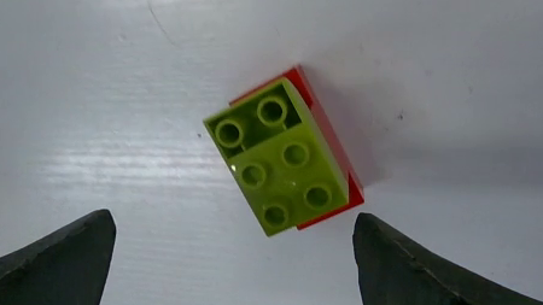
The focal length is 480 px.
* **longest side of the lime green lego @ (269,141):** 1.8 in
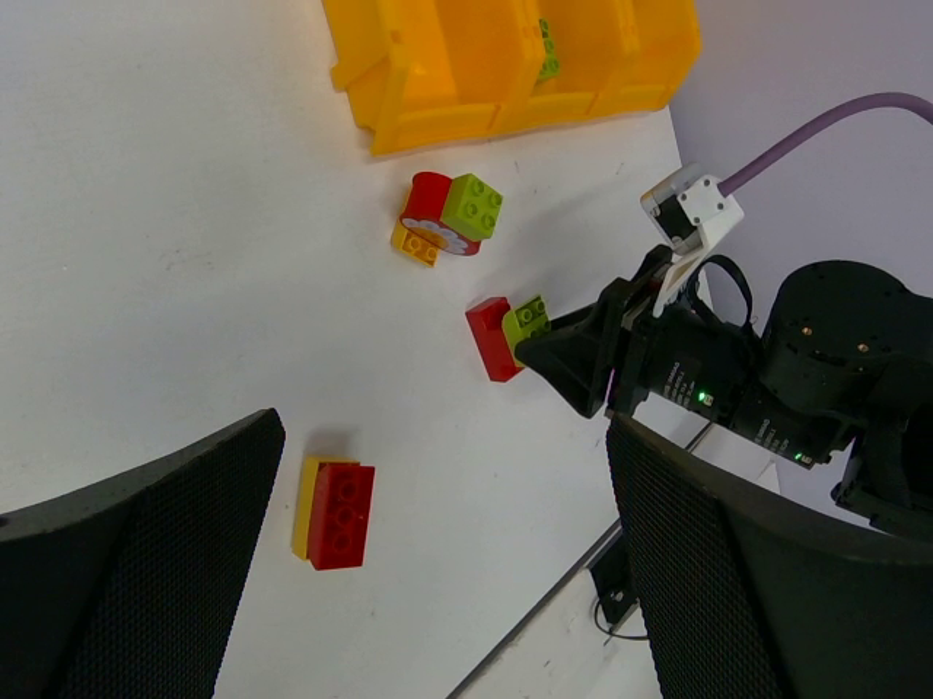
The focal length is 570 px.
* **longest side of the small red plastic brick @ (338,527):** 2.6 in
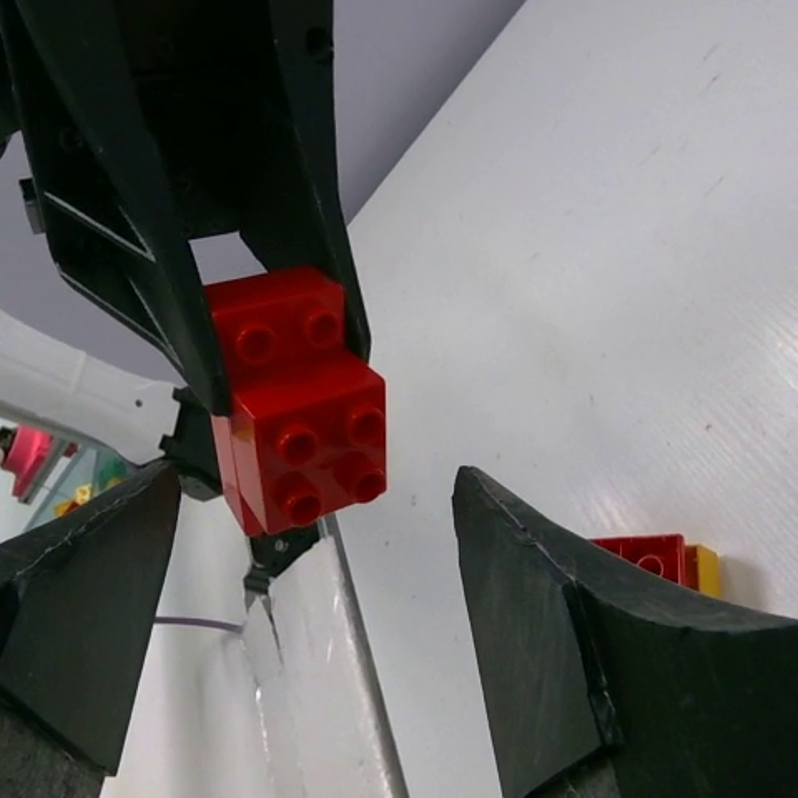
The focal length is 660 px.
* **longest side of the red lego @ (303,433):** 2.3 in
